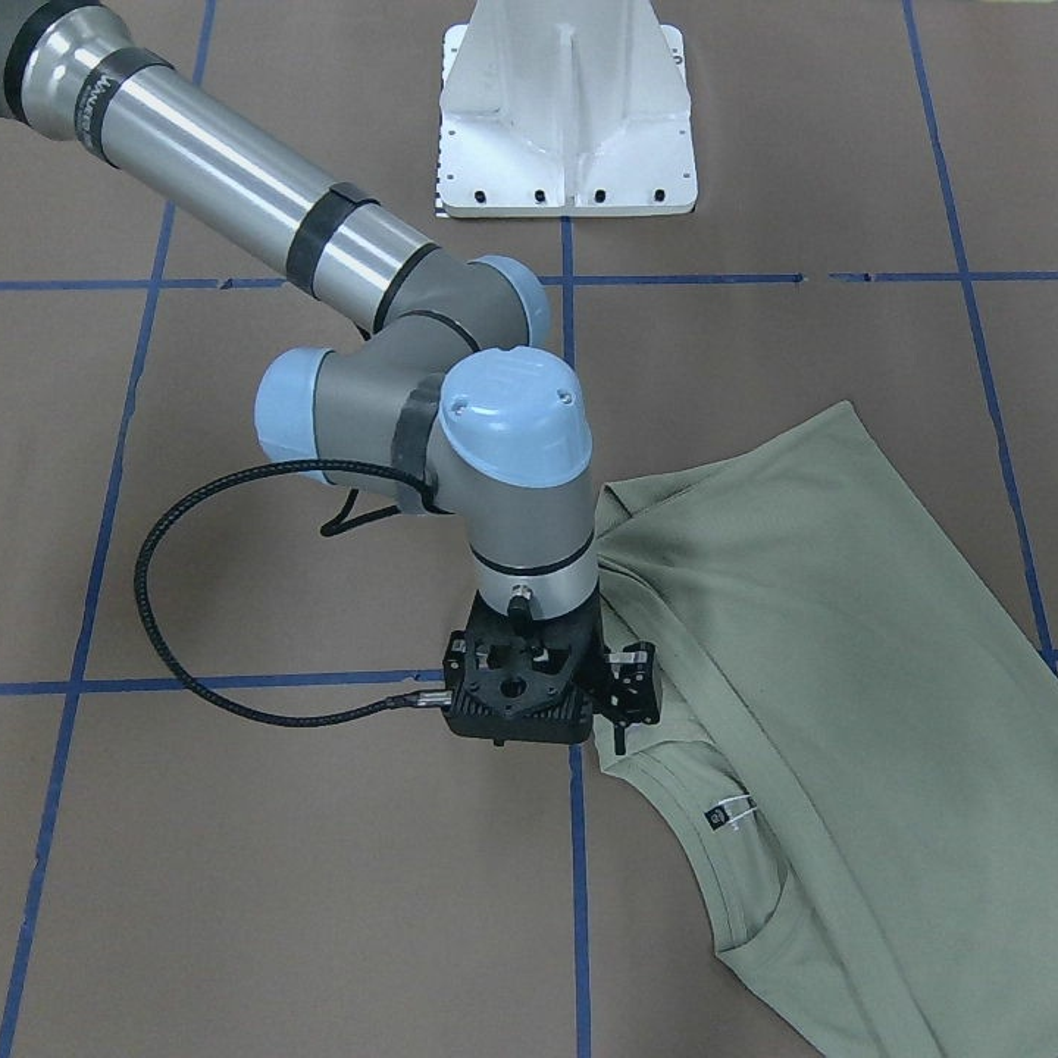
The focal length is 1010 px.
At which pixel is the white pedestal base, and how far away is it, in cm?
(548, 106), 98.4 cm
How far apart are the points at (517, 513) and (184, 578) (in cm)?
44.5
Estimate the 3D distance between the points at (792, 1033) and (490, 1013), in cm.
21.8
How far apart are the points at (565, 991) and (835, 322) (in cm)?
64.9
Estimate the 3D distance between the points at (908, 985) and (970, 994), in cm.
4.4
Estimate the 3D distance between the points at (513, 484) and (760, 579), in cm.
38.3
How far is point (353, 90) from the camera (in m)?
1.09
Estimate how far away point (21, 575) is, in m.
0.85
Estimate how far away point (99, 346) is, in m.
0.94
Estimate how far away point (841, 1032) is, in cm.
72.6
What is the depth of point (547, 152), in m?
1.03
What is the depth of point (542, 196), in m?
1.02
